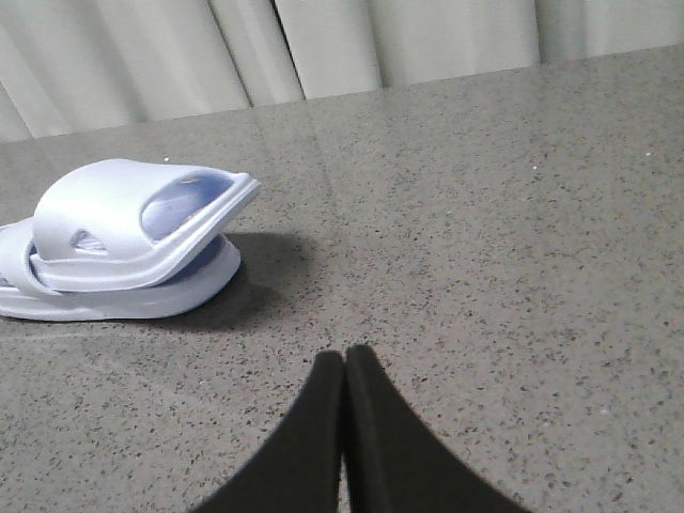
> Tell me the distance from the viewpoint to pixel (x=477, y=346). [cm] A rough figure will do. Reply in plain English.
Around 26 centimetres.
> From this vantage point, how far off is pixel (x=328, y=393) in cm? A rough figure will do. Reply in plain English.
Its depth is about 9 centimetres.
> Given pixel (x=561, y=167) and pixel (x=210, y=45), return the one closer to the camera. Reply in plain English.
Pixel (x=561, y=167) is closer.
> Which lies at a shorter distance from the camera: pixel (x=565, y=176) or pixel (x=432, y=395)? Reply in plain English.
Closer: pixel (x=432, y=395)
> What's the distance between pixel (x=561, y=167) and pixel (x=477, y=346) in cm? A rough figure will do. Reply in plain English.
Around 18 centimetres, point to point.
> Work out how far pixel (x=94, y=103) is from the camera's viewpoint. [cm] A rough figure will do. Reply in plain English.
Around 73 centimetres.
